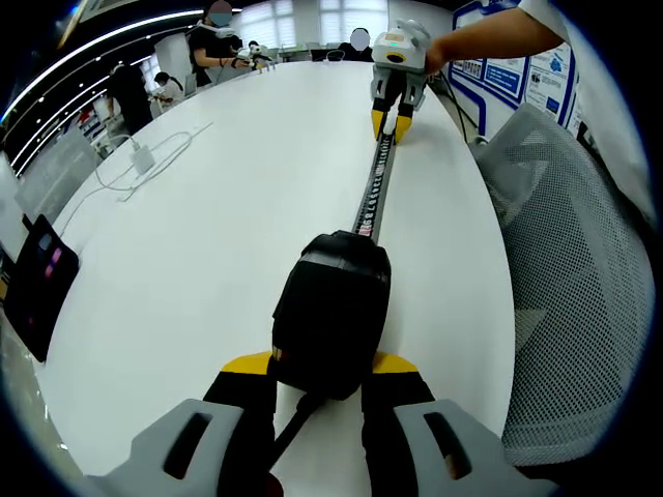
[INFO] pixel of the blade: [373, 191]
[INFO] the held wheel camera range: not visible
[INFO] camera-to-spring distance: not in the image
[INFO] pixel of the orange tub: not found
